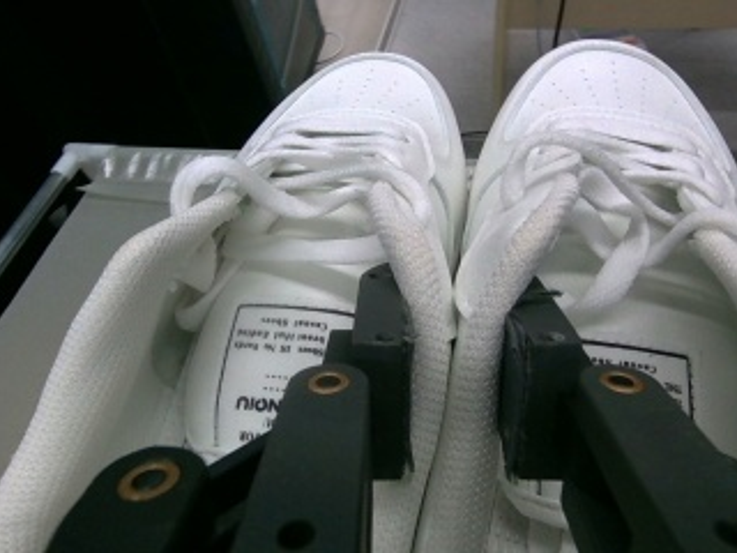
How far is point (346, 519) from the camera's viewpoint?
0.049m

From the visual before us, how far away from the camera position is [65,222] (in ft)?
1.068

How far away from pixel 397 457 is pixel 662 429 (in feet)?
0.131

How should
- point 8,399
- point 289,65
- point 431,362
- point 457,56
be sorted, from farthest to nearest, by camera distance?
point 457,56, point 289,65, point 8,399, point 431,362

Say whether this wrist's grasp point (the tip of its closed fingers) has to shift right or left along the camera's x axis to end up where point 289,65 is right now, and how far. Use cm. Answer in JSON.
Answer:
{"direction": "left", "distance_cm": 24.6}

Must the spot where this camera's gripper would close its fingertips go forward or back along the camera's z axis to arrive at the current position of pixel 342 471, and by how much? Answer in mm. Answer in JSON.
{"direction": "back", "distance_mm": 56}

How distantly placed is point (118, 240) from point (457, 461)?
28.1cm

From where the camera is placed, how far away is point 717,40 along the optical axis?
1.508m

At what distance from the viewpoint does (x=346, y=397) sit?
0.068 metres

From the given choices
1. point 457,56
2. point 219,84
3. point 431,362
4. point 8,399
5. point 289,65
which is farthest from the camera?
point 457,56

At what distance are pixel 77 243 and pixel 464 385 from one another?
298 millimetres

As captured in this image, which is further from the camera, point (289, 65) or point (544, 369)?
point (289, 65)

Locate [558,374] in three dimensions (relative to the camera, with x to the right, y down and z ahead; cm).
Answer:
(2.9, 1.5, 7.5)

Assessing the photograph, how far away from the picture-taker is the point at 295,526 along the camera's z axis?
0.162ft

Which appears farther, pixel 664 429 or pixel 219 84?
pixel 219 84

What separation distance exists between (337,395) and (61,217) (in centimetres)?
33.9

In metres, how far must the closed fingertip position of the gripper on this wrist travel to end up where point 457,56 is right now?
1.702

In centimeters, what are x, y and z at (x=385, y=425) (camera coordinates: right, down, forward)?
(0.3, 2.4, 8.0)

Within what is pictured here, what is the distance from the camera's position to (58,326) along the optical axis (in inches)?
11.04

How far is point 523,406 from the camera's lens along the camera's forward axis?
76mm

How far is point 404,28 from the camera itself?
1.769 metres

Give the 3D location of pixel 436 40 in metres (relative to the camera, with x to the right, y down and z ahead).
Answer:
(0.234, -0.807, 1.692)

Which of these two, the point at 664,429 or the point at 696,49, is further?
the point at 696,49

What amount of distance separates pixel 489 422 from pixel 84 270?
282 mm

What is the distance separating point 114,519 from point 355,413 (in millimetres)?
28

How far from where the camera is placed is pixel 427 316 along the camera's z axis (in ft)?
0.301

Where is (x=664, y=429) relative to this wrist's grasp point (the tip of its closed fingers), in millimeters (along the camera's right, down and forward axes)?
(19, 12, -53)
